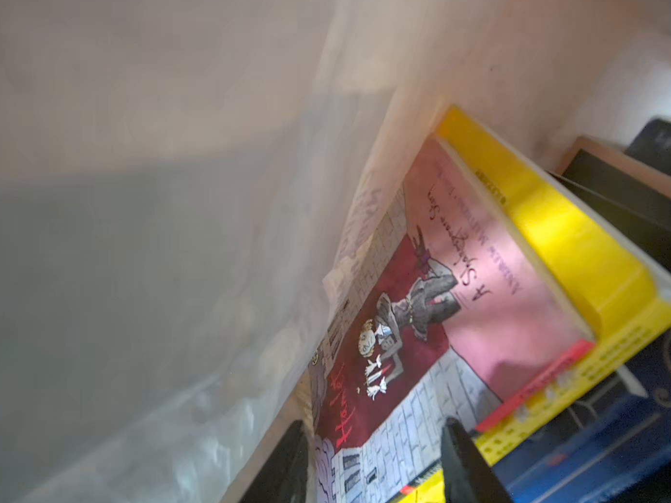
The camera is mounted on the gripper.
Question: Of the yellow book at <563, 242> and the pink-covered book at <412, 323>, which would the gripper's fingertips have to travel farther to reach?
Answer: yellow book

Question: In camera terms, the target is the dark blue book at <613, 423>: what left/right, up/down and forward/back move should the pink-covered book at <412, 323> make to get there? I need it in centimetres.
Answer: 5.1 right, 1.8 down and 4.3 back

